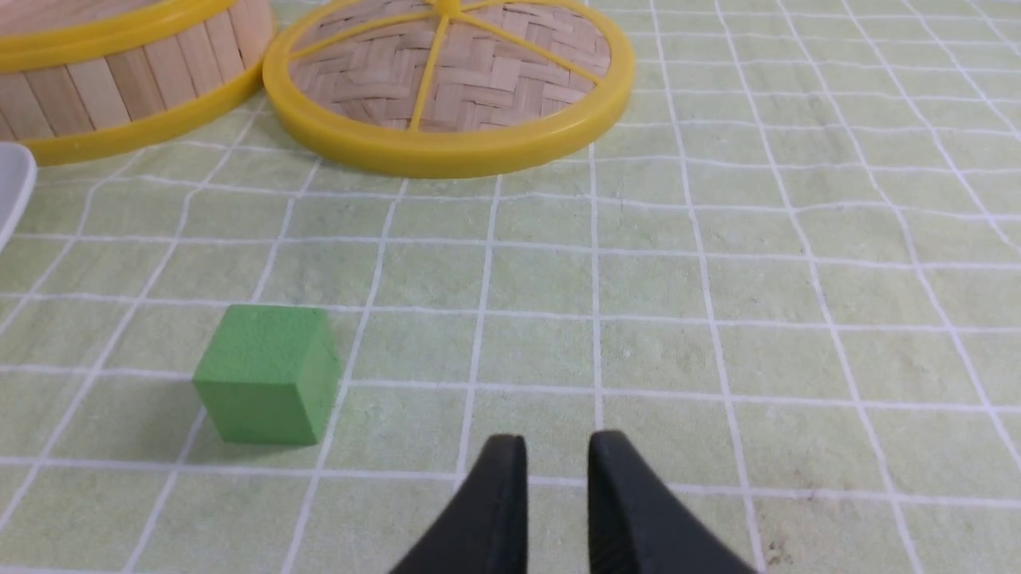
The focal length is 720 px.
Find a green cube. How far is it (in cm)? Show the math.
Position in the image: (267, 373)
Endpoints: (196, 372), (340, 378)
Span in pixels = √((340 − 196)² + (378 − 372)²) = 144 px
Real span ≈ 5.1 cm
Depth = focal length × real span ÷ span in pixels = 720 × 5.1 ÷ 144 = 25.5 cm
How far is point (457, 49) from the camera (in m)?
0.404
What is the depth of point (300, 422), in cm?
24.5
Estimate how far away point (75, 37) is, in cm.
34.9
